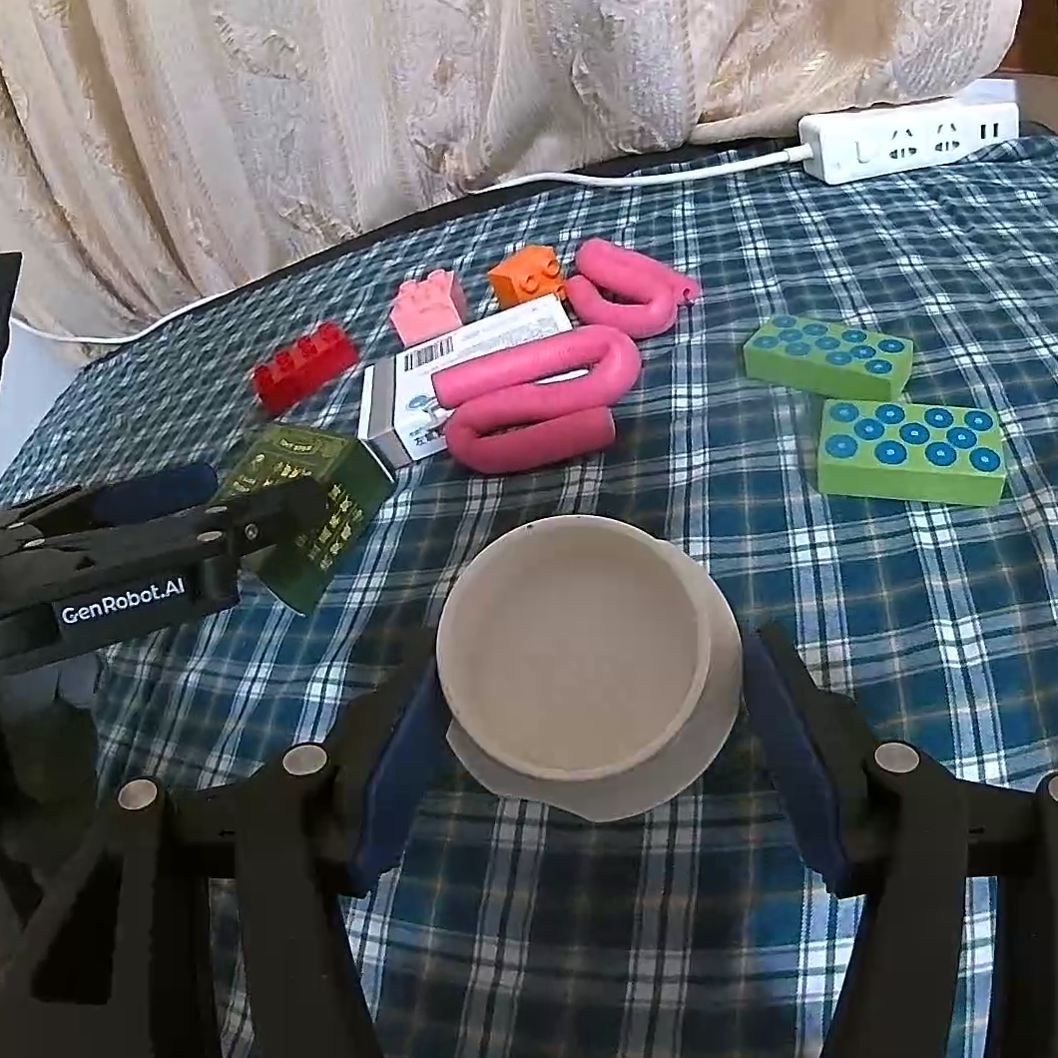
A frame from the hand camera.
Operator: Looking through the camera, how would the pink plush toy located at (x=510, y=421) have to move, left/right, up/down and forward/back, to end up at the white power strip located at (x=864, y=142)?
a: left by 21cm, up by 20cm, forward by 10cm b: right by 21cm, down by 20cm, forward by 10cm c: left by 21cm, down by 20cm, forward by 10cm d: right by 21cm, up by 20cm, forward by 10cm
Robot: d
Operator: Going from the blue plaid cloth located at (x=527, y=935) to the white power strip located at (x=864, y=142), what are the camera-frame left/right, up/down and forward/back distances?
a: right by 19cm, up by 33cm, forward by 22cm b: right by 19cm, down by 33cm, forward by 22cm c: left by 19cm, down by 33cm, forward by 22cm d: left by 19cm, up by 33cm, forward by 22cm
Robot: a
Operator: which direction does the white power strip need to be dragged to reach the white cup, right or left?
a: left b: right
Robot: a
